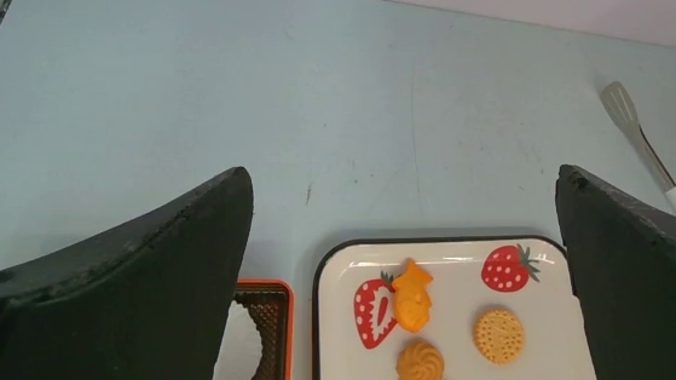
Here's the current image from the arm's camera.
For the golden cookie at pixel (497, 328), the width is 5 cm.
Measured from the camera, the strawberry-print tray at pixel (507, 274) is 52 cm away.
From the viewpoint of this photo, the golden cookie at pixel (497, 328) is 48 cm away.
